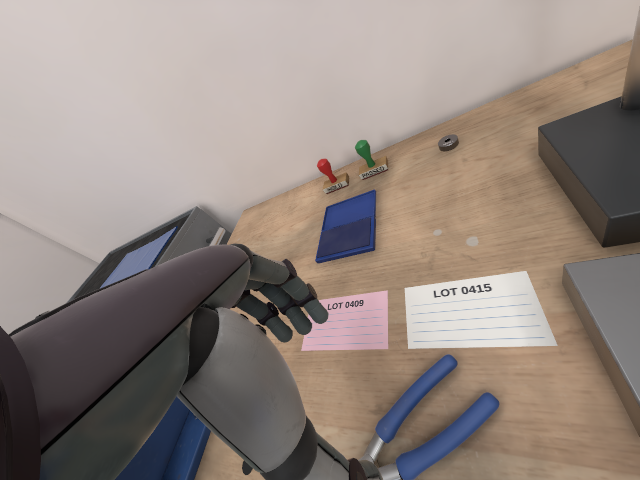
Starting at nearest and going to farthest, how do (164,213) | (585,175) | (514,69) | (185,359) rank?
1. (185,359)
2. (585,175)
3. (514,69)
4. (164,213)

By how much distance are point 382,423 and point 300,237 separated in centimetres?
35.7

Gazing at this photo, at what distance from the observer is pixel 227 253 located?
0.358ft

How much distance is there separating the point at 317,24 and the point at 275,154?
0.28 meters

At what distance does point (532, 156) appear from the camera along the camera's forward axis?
34.1cm

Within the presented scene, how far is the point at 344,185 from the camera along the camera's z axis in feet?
1.79

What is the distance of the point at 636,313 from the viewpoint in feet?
0.58

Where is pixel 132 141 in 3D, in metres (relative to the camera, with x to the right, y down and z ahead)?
(-0.496, -0.261, 0.663)

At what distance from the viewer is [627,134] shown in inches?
9.65

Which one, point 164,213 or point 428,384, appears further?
point 164,213

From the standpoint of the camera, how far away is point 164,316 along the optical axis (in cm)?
6.5

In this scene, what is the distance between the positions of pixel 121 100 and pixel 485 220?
77.7 centimetres

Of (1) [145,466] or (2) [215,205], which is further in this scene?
(2) [215,205]

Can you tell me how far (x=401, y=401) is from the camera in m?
0.24

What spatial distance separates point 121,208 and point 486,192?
1095 mm

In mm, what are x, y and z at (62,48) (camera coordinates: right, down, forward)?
(-525, -390, 510)

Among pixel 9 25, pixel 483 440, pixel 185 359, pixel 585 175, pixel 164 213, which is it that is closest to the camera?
pixel 185 359

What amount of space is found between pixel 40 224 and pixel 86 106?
2.764ft

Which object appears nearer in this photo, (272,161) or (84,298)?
(84,298)

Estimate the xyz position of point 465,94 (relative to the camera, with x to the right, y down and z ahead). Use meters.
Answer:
(0.268, -0.268, 0.461)

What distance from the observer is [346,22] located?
0.41 meters

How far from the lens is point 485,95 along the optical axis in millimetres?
457

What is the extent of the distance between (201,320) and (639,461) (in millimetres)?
282
